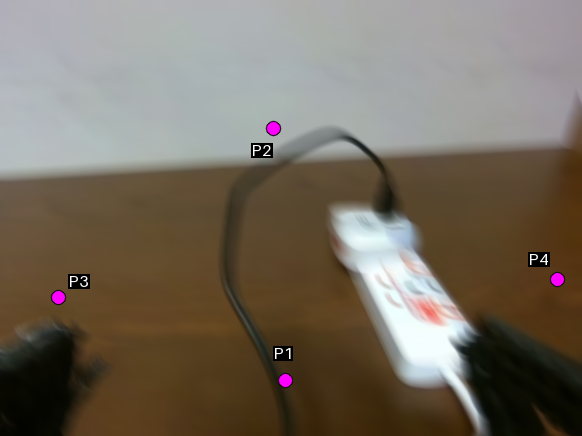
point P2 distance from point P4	0.403 metres
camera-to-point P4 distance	0.385 metres
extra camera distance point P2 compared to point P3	0.247 metres
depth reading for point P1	0.281 metres
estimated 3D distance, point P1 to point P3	0.232 metres
